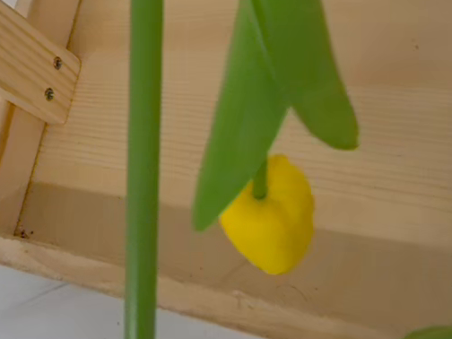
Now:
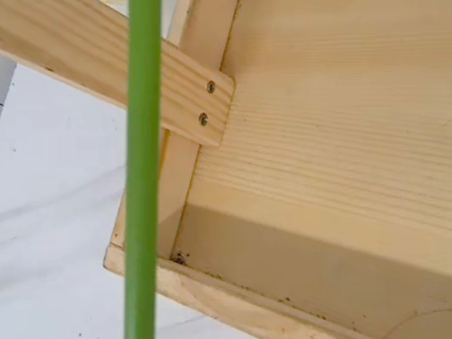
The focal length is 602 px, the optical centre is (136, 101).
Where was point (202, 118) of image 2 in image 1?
[48, 93]
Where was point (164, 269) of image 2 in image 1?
[7, 239]
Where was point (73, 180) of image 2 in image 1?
out of view
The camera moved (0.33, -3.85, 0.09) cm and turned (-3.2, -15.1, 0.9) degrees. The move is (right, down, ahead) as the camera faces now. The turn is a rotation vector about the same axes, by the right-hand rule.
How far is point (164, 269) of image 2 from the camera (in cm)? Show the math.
Match in image 1: (7, 239)
Lens distortion: small, but non-square pixels can throw off triangulation
Estimated depth ~ 36.1 cm
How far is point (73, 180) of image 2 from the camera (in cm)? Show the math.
Match in image 1: out of view, so can't triangulate
Estimated depth ~ 53.6 cm
